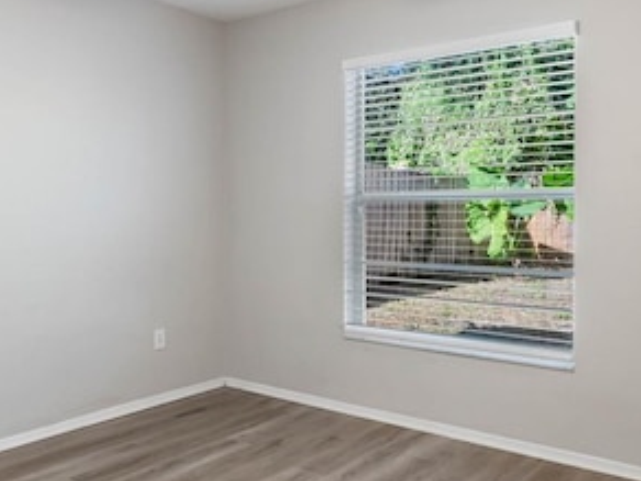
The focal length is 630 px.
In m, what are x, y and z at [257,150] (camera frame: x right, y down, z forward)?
(-0.39, -0.60, 4.17)

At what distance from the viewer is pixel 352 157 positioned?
3.75m

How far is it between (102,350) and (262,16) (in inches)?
90.0

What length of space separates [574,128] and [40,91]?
2717 millimetres

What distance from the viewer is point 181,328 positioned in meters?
4.13

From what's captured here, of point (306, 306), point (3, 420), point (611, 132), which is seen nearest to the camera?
point (611, 132)

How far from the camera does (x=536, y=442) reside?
117 inches

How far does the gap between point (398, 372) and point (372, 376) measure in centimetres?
18

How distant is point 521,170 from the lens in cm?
306

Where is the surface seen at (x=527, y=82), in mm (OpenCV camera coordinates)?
(1039, -786, 2996)

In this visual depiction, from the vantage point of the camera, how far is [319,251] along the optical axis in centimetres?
386

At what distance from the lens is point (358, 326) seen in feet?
12.3

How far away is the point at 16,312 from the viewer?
3.36m

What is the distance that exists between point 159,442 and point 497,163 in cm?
224

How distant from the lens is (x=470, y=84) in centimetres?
321

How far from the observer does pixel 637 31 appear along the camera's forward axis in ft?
8.56

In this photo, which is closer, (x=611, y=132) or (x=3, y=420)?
(x=611, y=132)

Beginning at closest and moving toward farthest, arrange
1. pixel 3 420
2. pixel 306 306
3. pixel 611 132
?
1. pixel 611 132
2. pixel 3 420
3. pixel 306 306

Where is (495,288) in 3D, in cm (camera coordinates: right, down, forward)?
(93, 25, 321)

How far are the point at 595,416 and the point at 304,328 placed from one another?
1.81 meters

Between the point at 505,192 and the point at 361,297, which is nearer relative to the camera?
the point at 505,192

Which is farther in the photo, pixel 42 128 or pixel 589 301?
pixel 42 128

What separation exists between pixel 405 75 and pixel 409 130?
31 cm
